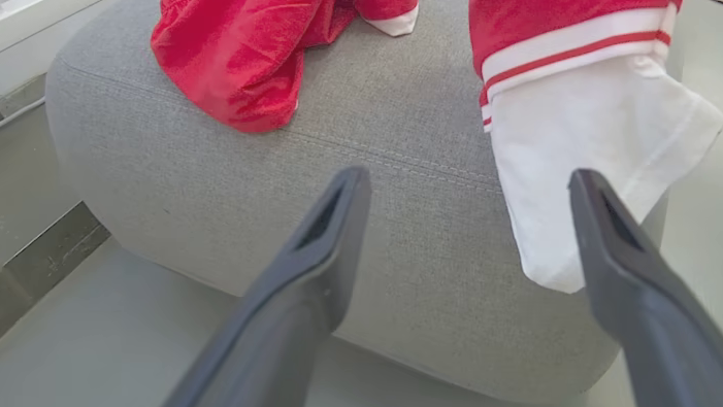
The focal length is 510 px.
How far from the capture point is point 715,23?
1027mm

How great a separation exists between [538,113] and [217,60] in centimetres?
23.0

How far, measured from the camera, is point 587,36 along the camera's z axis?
18.1cm

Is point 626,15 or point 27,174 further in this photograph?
point 27,174

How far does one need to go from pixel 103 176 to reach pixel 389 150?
28.6 centimetres

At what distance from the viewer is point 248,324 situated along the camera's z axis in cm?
7.8

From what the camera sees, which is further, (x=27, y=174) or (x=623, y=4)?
(x=27, y=174)

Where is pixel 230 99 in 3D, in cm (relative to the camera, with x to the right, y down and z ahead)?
(-8.4, -6.9, 34.3)

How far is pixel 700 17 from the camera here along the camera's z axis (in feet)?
3.45

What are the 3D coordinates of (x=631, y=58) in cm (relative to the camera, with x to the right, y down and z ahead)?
(10.3, -5.5, 17.4)

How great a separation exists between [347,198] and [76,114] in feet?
1.46

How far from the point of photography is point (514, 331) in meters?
0.35

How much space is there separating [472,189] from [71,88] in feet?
1.19

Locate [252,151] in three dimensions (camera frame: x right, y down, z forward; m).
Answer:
(-0.078, -0.039, 0.384)

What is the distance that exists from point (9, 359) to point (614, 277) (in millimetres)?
719

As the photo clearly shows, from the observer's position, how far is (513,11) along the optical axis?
201 mm

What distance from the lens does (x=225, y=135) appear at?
15.40 inches

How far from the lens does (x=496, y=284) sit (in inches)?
13.06

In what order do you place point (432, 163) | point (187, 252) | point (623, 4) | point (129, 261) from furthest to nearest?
point (129, 261) → point (187, 252) → point (432, 163) → point (623, 4)

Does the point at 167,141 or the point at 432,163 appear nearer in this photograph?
the point at 432,163

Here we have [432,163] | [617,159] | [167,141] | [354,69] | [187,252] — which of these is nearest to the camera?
[617,159]

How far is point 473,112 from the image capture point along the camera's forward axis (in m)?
0.33

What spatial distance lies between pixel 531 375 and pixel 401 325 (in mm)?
108
